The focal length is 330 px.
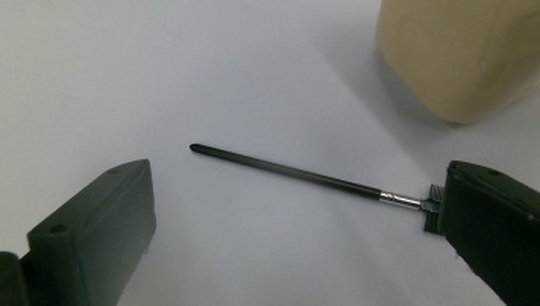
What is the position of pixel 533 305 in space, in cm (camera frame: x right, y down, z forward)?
(5.4, 3.1, 6.8)

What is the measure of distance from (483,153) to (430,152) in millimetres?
27

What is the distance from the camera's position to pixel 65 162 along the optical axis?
216 millimetres

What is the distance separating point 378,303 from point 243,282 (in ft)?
0.228

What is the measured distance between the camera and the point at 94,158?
214 millimetres

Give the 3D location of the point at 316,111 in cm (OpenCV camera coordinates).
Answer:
(2.8, -2.6, 20.2)

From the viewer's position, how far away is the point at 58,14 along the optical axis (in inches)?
10.27

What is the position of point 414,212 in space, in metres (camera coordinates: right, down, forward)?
(0.077, 0.032, 0.175)

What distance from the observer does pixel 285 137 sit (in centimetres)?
19.9

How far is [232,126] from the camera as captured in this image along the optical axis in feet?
0.679

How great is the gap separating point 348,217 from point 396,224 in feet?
0.083

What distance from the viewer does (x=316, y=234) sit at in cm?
17.9

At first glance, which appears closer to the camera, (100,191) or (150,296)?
(100,191)

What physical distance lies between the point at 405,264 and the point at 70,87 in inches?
9.73

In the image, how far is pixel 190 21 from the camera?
0.239 metres

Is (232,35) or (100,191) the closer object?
(100,191)

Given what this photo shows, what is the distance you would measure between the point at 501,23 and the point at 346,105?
95 millimetres

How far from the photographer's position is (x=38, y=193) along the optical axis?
8.30 inches

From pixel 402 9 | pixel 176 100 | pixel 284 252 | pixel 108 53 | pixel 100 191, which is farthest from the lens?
pixel 108 53

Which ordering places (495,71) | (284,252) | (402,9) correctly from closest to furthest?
(495,71), (402,9), (284,252)

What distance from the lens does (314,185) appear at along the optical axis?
188mm

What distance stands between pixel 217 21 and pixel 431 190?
17.9 centimetres
